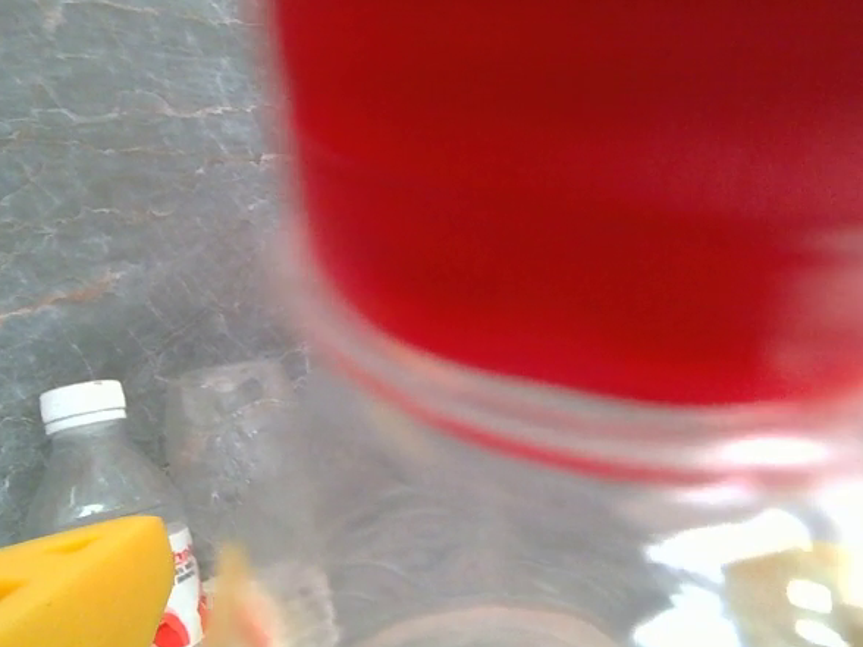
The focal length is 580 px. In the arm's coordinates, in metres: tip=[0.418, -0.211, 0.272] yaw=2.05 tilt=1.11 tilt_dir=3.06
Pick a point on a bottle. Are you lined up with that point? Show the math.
Bottle: pixel (99, 479)
Spot straight below the gripper: (43, 567)
Error right in the image ≈ 0.002 m
Error up in the image ≈ 0.034 m
Image right, in the arm's axes = (cos(yaw), sin(yaw)) = (cos(2.05), sin(2.05)) = (-0.461, 0.887)
Image up, in the arm's axes = (-sin(yaw), cos(yaw)) = (-0.887, -0.461)
Move = error right × image right + error up × image up = 0.002 × (-0.461, 0.887) + 0.034 × (-0.887, -0.461) = (-0.031, -0.014) m
Target = tip + move = (0.418, -0.211) + (-0.031, -0.014) = (0.387, -0.225) m
Distance to move = √((-0.031)² + (-0.014)²) = 0.034 m
Lined up (within 0.02 m)? 0.034 ≥ 0.02, so no
